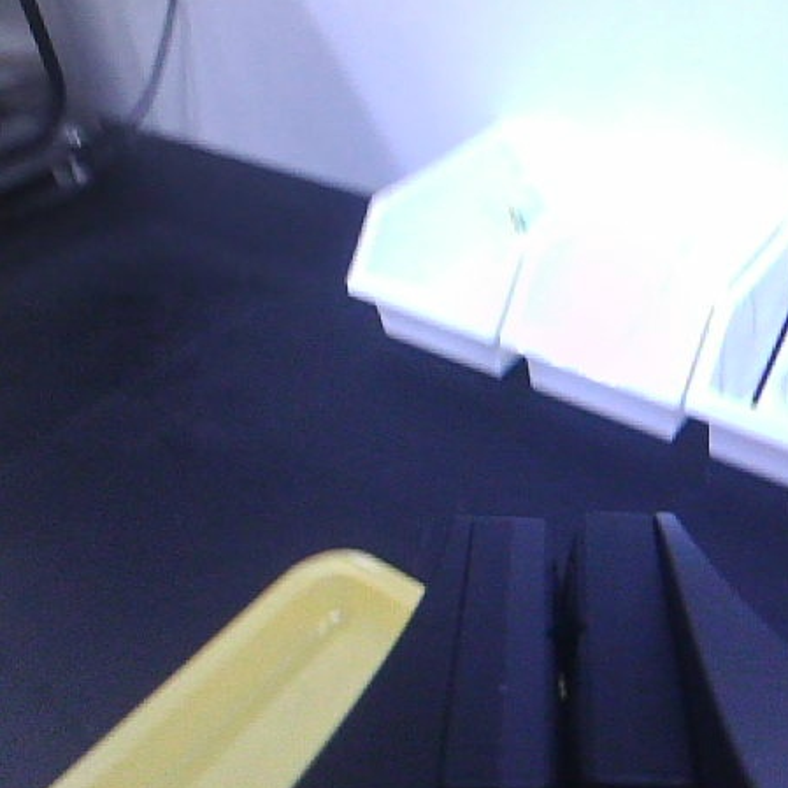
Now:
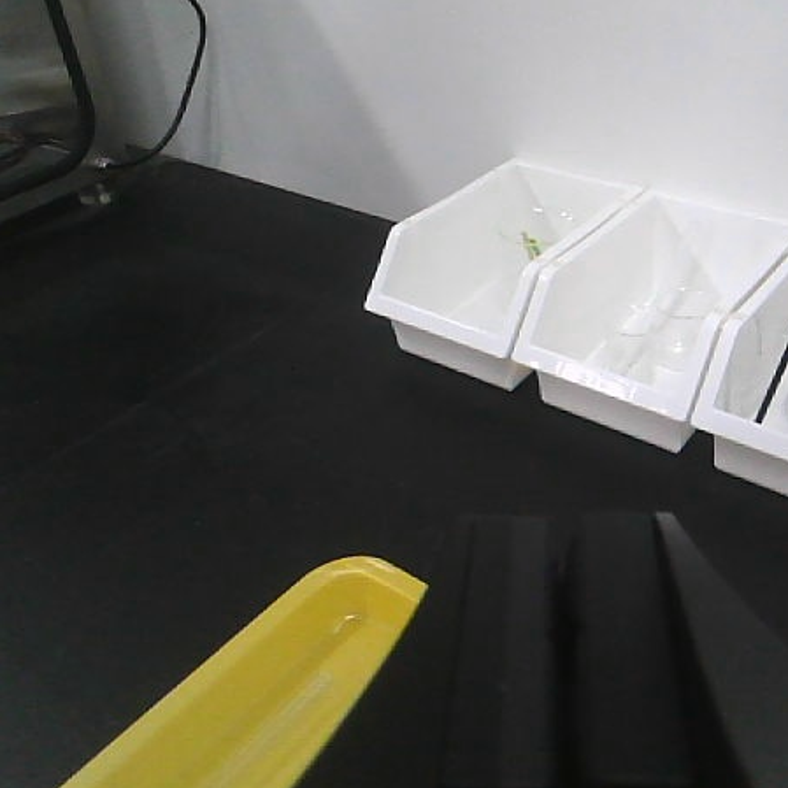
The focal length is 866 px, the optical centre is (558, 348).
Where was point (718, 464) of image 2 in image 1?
[712, 453]
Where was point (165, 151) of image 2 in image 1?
[140, 122]
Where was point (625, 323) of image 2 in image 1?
[616, 300]
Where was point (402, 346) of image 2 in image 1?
[387, 330]
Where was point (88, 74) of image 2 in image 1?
[55, 44]
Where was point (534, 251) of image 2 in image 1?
[521, 224]
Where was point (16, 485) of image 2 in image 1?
out of view
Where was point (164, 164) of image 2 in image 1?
[139, 135]
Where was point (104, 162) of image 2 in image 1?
[77, 135]
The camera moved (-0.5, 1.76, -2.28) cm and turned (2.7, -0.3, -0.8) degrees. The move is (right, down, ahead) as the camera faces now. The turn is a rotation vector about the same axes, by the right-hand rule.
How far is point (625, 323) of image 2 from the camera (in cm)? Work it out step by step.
In image 1: (616, 300)
Lens distortion: small
Without the rotation = (616, 300) rotated by (-2.7, 0.3, 0.8) degrees = (621, 342)
Parallax in y = 342 − 323 = 19 px
Pixels from centre = 342 − 348 = -6 px
Depth = (focal length × move down − pixels from centre × move ahead) / parallax = (866 × 1.76 − (-6) × (-2.28)) / 19 = (1524.16 − 13.68) / 19 = 1510.48 / 19 = 79.5 cm
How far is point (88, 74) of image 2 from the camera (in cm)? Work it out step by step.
In image 1: (55, 44)
Lens distortion: small
Without the rotation = (55, 44) rotated by (-2.7, 0.3, 0.8) degrees = (73, 83)
Parallax in x = 73 − 88 = -15 px
Pixels from centre = 73 − 558 = -485 px
Depth = (focal length × move right − pixels from centre × move ahead) / parallax = (866 × (-0.5) − (-485) × (-2.28)) / (-15) = (-433 − 1105.8) / (-15) = -1538.8 / (-15) = 102.6 cm
